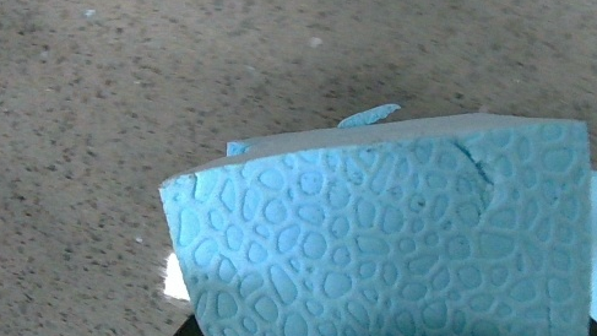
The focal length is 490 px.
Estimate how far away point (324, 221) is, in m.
0.069
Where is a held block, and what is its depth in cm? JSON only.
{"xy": [394, 296], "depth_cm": 6.9}
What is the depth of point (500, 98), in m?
0.204
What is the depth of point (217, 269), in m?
0.071
